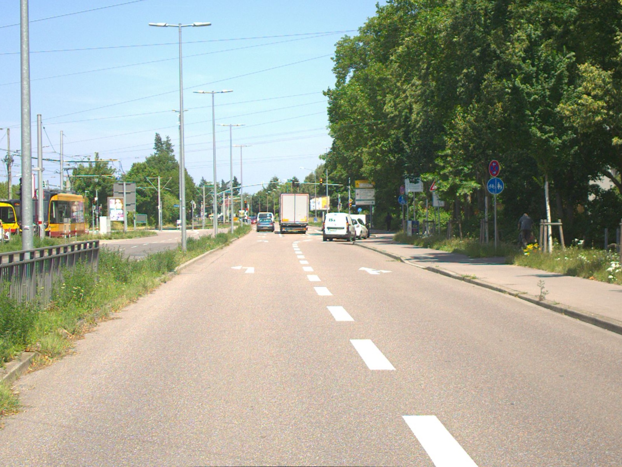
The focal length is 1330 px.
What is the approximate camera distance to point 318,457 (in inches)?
332

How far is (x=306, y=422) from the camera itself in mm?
9857

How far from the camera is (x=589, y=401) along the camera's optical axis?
442 inches

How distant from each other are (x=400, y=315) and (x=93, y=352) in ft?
22.3

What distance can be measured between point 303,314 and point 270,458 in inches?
476

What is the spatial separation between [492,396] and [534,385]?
0.87 m

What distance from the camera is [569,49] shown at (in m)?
45.6

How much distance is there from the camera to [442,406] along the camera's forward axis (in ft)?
35.2

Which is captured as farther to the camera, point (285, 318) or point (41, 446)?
point (285, 318)

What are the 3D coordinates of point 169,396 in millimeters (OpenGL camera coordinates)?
(-1183, -1355, -11129)

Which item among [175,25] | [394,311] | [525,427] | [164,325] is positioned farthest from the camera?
[175,25]

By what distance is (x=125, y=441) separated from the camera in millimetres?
8916

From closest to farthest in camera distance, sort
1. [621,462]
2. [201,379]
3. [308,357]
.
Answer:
[621,462], [201,379], [308,357]

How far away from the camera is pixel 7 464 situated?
318 inches

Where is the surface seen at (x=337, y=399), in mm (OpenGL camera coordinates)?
(214, -1354, -10928)

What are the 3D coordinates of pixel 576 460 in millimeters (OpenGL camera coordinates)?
(1700, -1444, -8562)

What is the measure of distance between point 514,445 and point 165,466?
8.02 ft

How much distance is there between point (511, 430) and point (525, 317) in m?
10.6

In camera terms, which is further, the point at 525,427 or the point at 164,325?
the point at 164,325

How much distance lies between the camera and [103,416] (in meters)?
10.0

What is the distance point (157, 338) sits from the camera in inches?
634

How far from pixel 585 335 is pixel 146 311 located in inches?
270

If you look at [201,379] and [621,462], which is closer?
[621,462]
